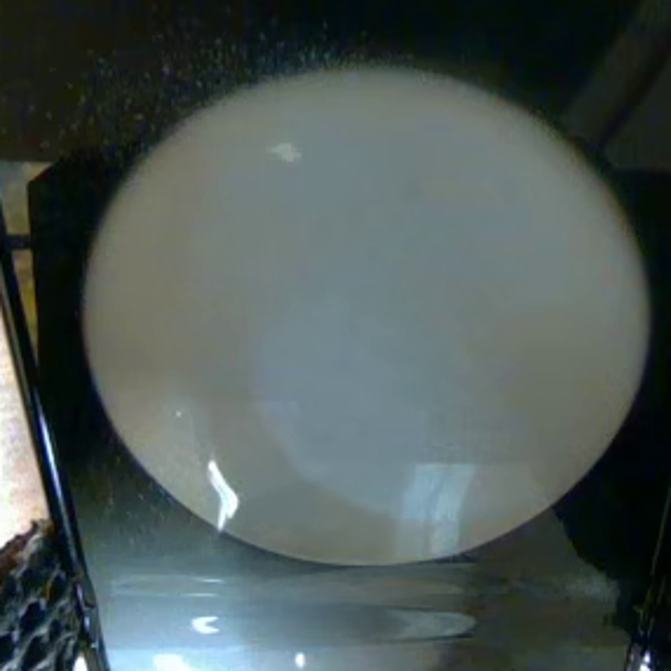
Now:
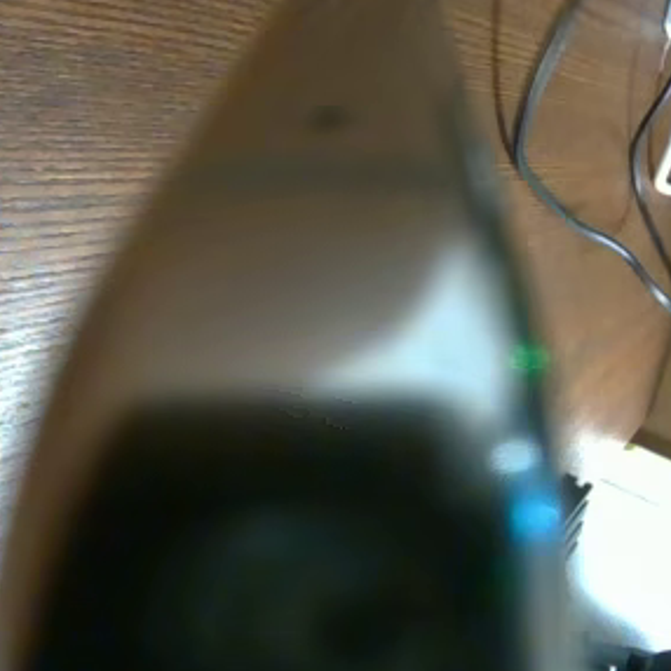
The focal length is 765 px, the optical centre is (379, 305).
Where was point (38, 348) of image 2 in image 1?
out of view
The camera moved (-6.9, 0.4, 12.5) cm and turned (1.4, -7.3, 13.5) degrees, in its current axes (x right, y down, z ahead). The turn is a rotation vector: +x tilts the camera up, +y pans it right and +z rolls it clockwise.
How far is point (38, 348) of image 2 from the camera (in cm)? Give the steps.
Match in image 1: out of view, so can't triangulate
Depth by eye ≈ 14.5 cm
